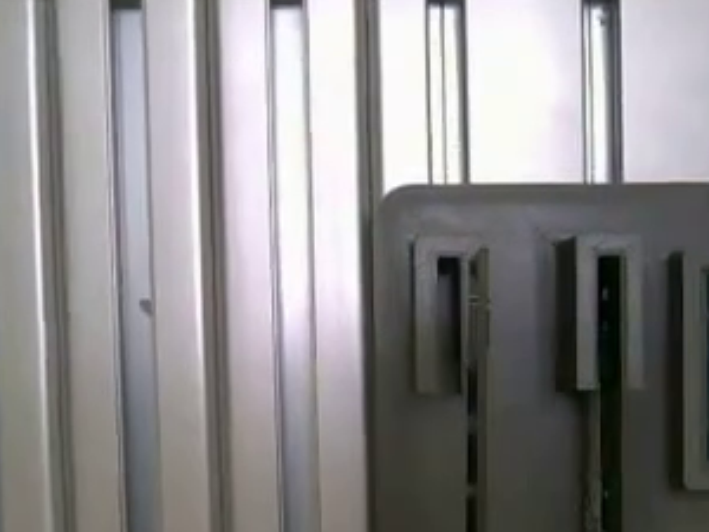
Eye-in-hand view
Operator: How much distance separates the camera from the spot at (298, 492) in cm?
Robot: 23.7 cm.
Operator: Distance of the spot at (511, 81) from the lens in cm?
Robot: 24.1 cm or so.
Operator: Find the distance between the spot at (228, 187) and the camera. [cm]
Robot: 24.2 cm or so.
